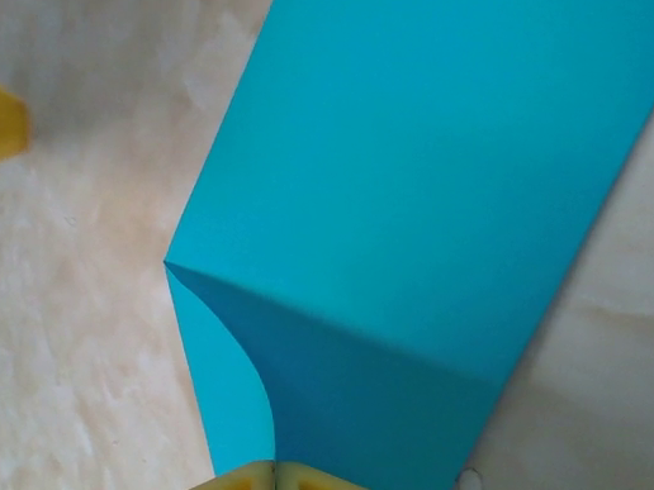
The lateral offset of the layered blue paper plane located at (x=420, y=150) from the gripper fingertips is 1.4 inches right.
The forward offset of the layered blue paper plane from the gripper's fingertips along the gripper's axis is 2.0 inches.
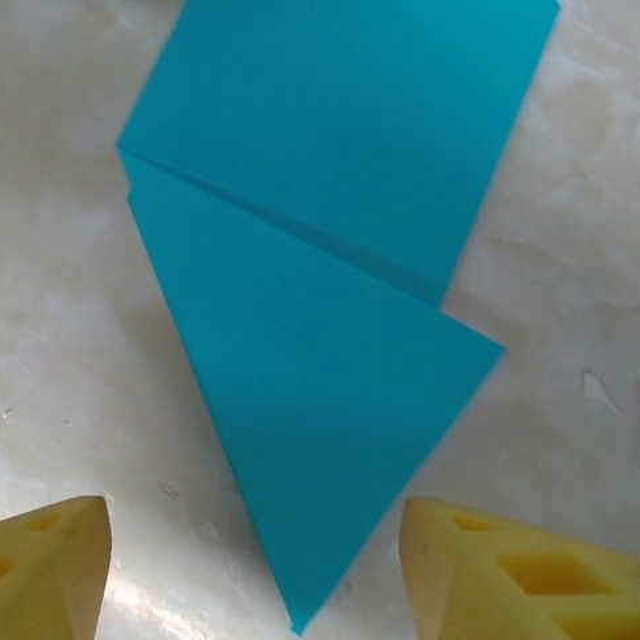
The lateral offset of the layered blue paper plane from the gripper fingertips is 0.7 inches right.
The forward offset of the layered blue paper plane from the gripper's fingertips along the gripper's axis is 3.9 inches.
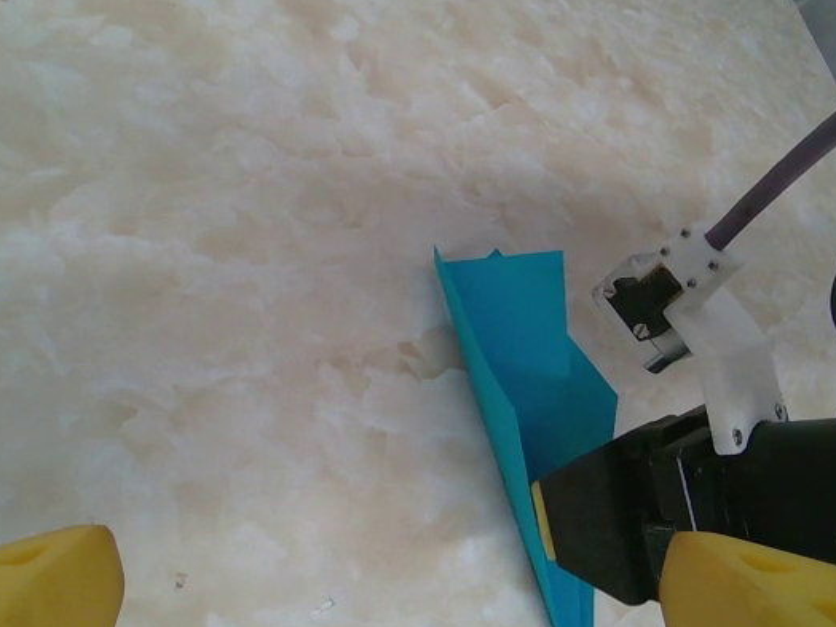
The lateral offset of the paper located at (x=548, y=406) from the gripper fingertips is 3.0 inches right.
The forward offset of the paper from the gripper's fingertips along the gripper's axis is 7.6 inches.
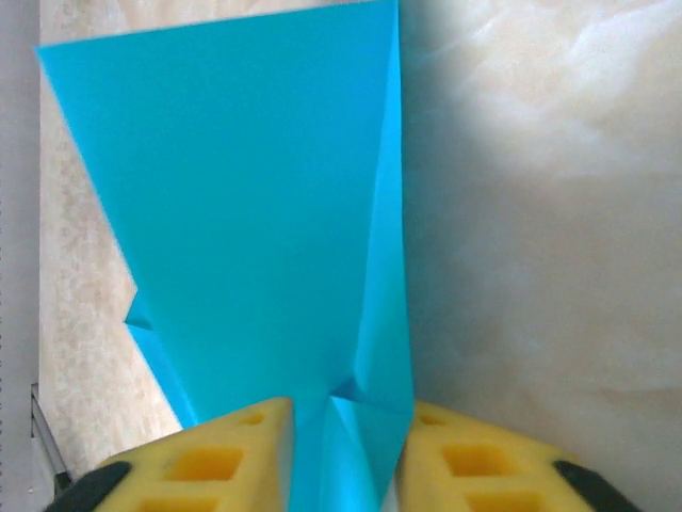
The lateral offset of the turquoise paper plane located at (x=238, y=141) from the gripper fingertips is 0.9 inches left.
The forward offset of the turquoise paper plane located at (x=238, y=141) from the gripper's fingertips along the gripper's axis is 1.0 inches.
